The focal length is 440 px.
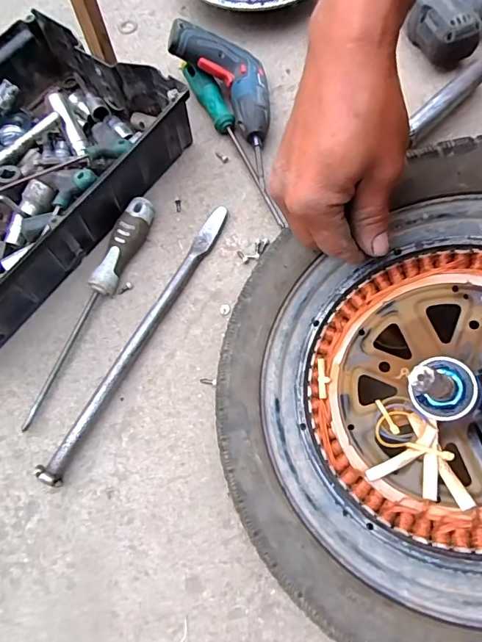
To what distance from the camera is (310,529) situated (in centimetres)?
31.1

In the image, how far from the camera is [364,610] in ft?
0.92

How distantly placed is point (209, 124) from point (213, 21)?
164 millimetres

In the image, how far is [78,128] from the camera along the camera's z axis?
505 mm

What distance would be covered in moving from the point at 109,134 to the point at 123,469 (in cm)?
35.9

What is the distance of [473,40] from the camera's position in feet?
1.69

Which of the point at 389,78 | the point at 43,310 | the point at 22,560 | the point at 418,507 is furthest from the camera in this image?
the point at 43,310

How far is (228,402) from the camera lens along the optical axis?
0.37 metres

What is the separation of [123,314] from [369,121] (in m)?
0.31

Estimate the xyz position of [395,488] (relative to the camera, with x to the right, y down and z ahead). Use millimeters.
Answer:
(104, 113, 298)

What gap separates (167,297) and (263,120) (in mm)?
230

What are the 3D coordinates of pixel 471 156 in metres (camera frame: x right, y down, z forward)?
(0.161, -0.115, 0.310)

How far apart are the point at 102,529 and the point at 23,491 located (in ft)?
0.27

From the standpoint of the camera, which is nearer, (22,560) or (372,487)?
(372,487)

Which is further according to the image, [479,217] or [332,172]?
[479,217]

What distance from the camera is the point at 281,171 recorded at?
28.4 cm

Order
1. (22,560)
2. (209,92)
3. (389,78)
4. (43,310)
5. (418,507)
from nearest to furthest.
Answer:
(389,78) < (418,507) < (22,560) < (43,310) < (209,92)

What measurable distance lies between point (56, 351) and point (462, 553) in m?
0.38

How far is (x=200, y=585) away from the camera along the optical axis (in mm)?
371

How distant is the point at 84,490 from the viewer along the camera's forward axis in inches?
15.76

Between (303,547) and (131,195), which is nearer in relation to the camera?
(303,547)

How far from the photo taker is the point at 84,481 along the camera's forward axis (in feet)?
1.32

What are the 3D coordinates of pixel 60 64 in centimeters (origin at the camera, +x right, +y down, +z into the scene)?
(-22.3, -31.7, 54.8)
